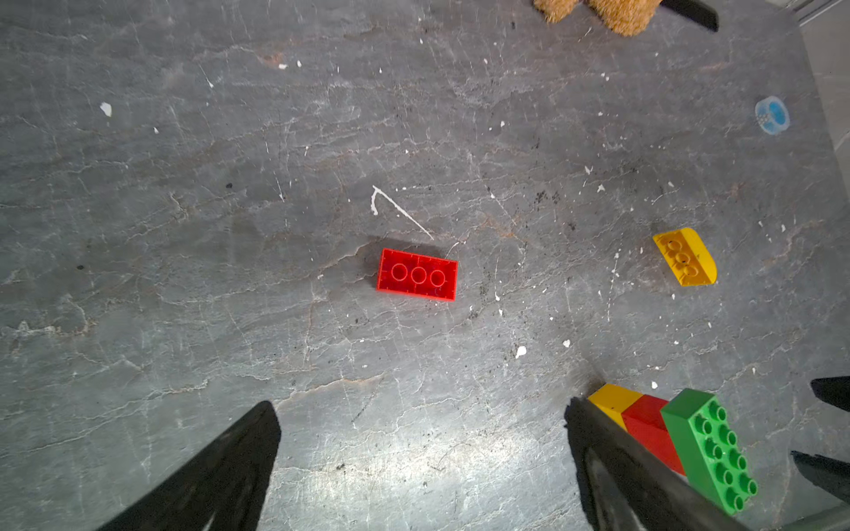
Input: Is the long green brick at (708, 447) less than 10 cm away from the gripper tips or not? Answer yes or no.
Output: No.
Input: Work out how far left or right the rounded yellow brick at (685, 256) is from the claw. (Unit: centimeters) Roughly is fine.
Output: It comes to 29 cm to the right.
Input: How far away from the fingertips is the loose red brick at (417, 275), in centimeters? Roughly is fine.
Output: Around 15 cm, I'd say.
Input: Depth estimate for the rounded yellow brick at (685, 256), please. (Unit: centimeters) Roughly is fine.
Output: It's about 33 cm away.
